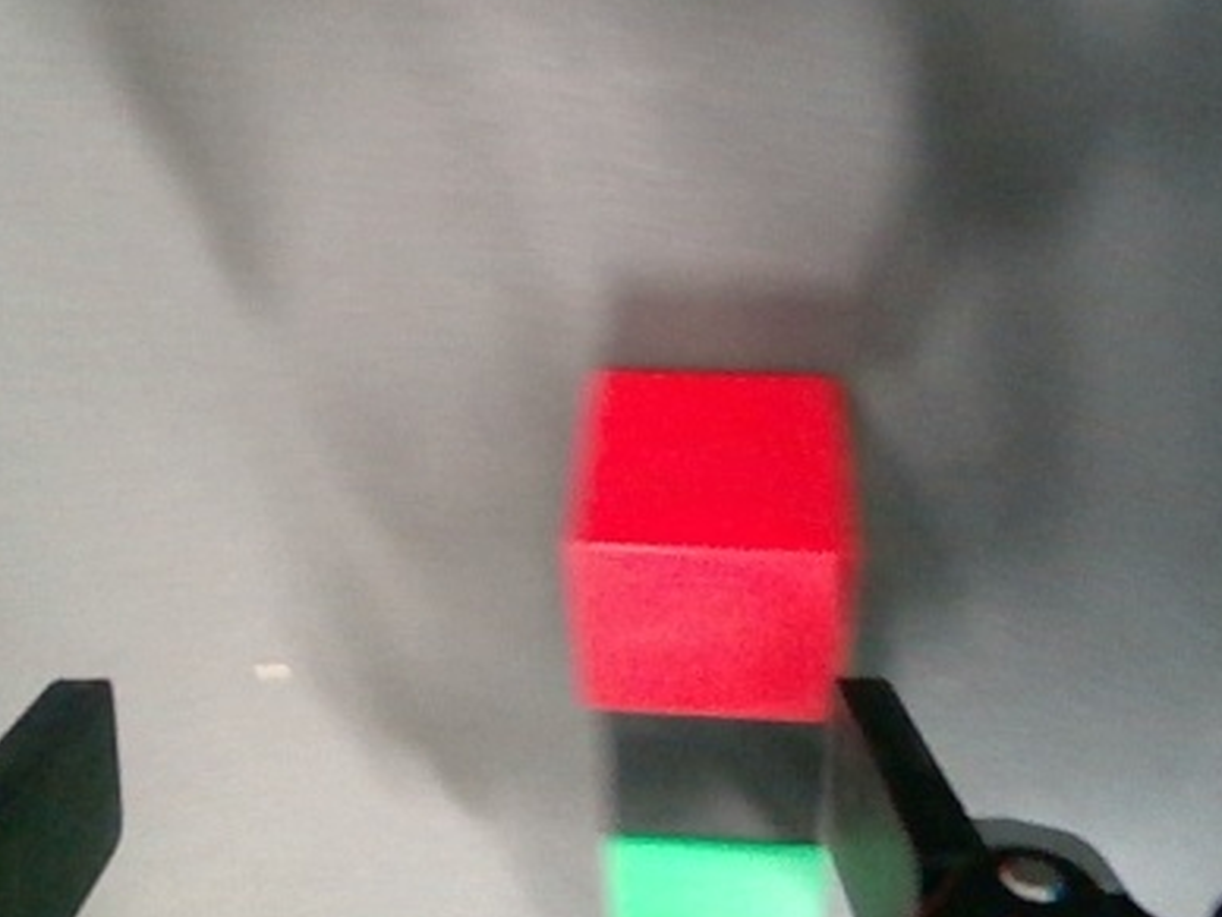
Which is it for the red cube at (x=713, y=556) to reach the green cube at (x=685, y=896): farther from the camera, or closer to it?
A. closer B. farther
Answer: B
Which direction on screen, down or up, brings the red cube at (x=713, y=556) to the green cube at (x=685, y=896)?
A. down B. up
Answer: A
Check this for me: is the red cube at (x=713, y=556) wider than 7 centimetres?
A. Yes B. No
Answer: B
